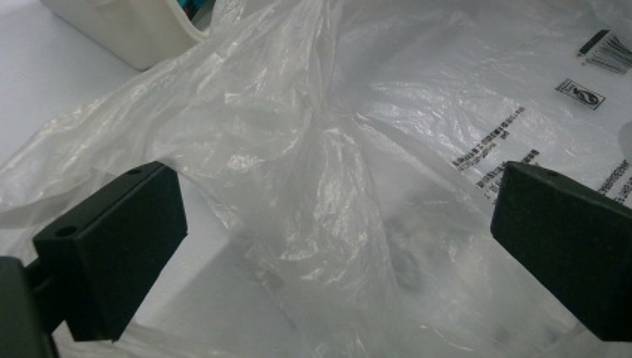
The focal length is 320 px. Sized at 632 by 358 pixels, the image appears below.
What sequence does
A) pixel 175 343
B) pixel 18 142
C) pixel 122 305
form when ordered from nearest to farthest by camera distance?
pixel 122 305, pixel 175 343, pixel 18 142

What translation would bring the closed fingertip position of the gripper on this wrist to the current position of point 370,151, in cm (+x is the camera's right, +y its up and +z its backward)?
(1.7, 1.6, -5.2)

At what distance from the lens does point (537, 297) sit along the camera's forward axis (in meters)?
0.118

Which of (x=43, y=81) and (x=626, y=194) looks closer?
(x=626, y=194)

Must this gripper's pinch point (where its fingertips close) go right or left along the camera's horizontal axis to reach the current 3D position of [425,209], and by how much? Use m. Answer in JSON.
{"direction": "right", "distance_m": 0.039}

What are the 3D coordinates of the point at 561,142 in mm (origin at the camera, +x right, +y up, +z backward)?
(125, 19, -163)

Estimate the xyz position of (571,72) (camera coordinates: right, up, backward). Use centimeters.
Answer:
(15.1, 6.3, -19.0)

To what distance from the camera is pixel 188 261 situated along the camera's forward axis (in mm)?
141

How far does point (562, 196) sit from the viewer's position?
0.067m

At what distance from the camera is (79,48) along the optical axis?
9.24 inches

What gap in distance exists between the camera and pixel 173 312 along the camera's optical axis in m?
0.129

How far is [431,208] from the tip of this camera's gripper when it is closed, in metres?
0.054

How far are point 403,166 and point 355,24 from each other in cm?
12.4

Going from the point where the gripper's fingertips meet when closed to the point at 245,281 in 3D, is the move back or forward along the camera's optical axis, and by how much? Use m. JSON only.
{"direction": "forward", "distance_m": 0.023}

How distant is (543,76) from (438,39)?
66mm

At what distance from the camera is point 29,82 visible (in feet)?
0.706

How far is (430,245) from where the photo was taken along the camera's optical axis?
0.441ft

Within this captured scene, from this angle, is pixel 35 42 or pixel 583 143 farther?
pixel 35 42

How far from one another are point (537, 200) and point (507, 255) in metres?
0.068

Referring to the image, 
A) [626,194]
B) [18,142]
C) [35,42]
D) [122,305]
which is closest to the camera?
[122,305]

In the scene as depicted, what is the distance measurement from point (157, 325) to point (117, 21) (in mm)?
162

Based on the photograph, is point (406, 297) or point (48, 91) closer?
point (406, 297)

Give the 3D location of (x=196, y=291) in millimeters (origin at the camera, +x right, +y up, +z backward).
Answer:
(-50, -47, -134)

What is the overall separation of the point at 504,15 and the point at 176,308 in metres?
0.267

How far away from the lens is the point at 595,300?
0.201 feet

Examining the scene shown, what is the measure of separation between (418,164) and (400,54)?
0.088m

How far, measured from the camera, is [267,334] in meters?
0.123
